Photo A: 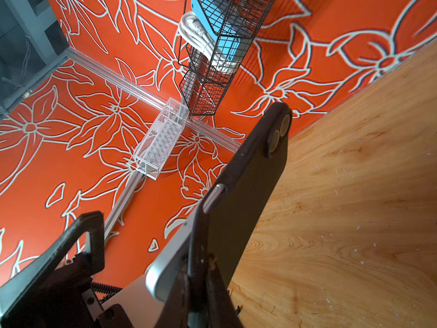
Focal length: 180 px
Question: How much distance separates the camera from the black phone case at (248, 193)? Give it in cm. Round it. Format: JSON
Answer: {"estimate_cm": 13}

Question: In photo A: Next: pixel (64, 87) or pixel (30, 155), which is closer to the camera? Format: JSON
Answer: {"estimate": "pixel (30, 155)"}

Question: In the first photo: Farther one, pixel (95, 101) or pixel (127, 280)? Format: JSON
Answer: {"estimate": "pixel (95, 101)"}

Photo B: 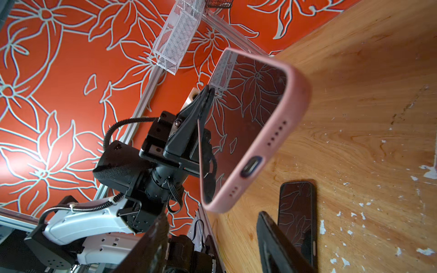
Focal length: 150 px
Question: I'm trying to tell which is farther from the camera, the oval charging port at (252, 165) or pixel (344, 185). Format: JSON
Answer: {"estimate": "pixel (344, 185)"}

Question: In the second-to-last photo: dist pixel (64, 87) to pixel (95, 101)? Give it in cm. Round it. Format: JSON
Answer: {"estimate_cm": 13}

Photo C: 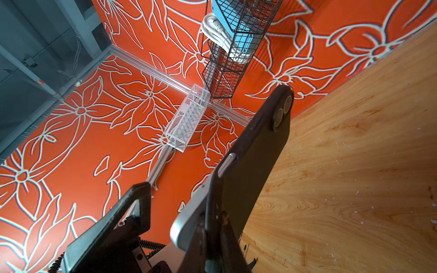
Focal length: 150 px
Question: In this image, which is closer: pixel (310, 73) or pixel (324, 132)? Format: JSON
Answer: {"estimate": "pixel (324, 132)"}

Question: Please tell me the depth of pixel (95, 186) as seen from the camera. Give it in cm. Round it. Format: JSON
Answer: {"estimate_cm": 60}

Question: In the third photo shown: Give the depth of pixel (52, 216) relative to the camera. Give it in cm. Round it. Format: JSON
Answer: {"estimate_cm": 55}

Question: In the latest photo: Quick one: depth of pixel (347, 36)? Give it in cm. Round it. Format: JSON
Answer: {"estimate_cm": 38}

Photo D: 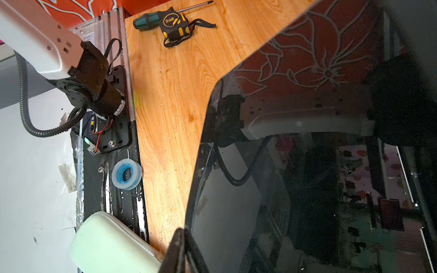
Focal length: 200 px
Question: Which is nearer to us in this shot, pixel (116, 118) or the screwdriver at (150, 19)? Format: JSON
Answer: {"estimate": "pixel (116, 118)"}

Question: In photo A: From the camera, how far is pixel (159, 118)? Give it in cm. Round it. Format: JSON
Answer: {"estimate_cm": 61}

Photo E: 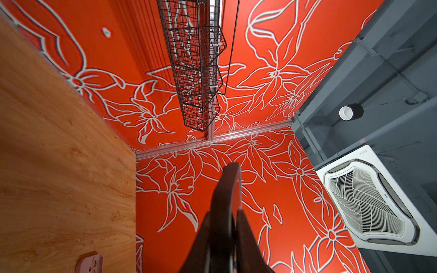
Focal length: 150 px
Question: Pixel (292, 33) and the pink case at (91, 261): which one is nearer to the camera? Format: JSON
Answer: {"estimate": "pink case at (91, 261)"}

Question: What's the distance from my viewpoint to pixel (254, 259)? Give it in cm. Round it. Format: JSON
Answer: {"estimate_cm": 6}

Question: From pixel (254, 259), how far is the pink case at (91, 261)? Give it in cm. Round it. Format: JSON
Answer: {"estimate_cm": 49}

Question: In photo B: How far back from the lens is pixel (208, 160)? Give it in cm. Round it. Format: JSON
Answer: {"estimate_cm": 10}

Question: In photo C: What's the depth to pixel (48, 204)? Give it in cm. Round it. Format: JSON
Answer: {"estimate_cm": 56}

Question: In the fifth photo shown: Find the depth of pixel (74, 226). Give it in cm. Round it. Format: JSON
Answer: {"estimate_cm": 33}

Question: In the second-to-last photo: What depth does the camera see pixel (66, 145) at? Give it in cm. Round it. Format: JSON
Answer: {"estimate_cm": 41}

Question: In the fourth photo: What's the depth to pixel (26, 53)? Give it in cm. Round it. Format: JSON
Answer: {"estimate_cm": 23}

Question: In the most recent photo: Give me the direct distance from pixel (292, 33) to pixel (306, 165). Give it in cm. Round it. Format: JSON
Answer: {"estimate_cm": 67}

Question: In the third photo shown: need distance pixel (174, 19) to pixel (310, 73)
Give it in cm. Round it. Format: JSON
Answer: {"estimate_cm": 49}

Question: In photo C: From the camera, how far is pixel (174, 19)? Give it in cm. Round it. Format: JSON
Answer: {"estimate_cm": 53}

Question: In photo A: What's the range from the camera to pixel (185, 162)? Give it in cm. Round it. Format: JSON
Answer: {"estimate_cm": 76}

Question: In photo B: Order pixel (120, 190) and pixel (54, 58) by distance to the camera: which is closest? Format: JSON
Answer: {"estimate": "pixel (120, 190)"}

